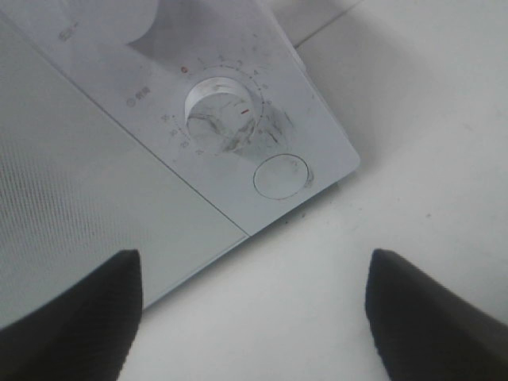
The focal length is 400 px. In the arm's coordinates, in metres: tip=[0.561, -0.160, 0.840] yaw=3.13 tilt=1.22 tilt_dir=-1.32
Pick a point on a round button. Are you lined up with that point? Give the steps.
Round button: pixel (279, 175)
Going straight down, the gripper lands at: (387, 379)
Gap right in the picture ≈ -0.025 m
Gap up in the picture ≈ 0.112 m
Picture right, in the arm's axes = (cos(yaw), sin(yaw)) = (cos(3.13), sin(3.13)) = (-1.000, 0.012)
Picture up, in the arm's axes = (-sin(yaw), cos(yaw)) = (-0.012, -1.000)
Move = gap right * picture right + gap up * picture up = -0.025 * (-1.000, 0.012) + 0.112 * (-0.012, -1.000) = (0.024, -0.112) m
New position = tip + move = (0.561, -0.160) + (0.024, -0.112) = (0.585, -0.272) m
Distance to move = sqrt(0.024^2 + (-0.112)^2) = 0.115 m
Lined up (within 0.02 m)? 0.115 >= 0.02, so no
